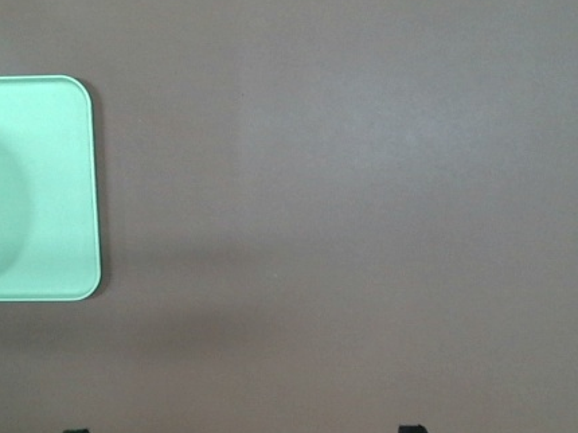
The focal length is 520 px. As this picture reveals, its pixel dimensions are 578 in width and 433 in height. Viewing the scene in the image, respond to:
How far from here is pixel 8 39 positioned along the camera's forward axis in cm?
60.9

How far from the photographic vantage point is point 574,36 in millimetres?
602

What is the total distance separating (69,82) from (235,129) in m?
0.20

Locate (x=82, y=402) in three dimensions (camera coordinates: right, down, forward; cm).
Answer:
(-26.4, 23.9, 64.6)

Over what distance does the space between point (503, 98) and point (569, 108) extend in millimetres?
77

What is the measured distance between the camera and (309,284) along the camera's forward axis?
63.0 centimetres

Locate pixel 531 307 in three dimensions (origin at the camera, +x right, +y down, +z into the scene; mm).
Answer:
(294, 111, 628)

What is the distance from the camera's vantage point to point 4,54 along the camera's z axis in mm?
610

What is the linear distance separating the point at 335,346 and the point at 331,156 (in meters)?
0.23

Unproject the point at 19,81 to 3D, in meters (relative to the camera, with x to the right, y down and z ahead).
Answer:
(-0.316, -0.158, 0.609)

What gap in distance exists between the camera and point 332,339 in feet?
2.08

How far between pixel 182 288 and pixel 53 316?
16.8cm

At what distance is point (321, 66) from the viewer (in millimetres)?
608

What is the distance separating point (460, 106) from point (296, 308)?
0.30 m

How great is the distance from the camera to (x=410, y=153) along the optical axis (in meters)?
0.61

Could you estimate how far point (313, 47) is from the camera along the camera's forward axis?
0.61 metres

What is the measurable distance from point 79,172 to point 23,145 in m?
0.07

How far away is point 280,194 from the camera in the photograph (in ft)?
2.04
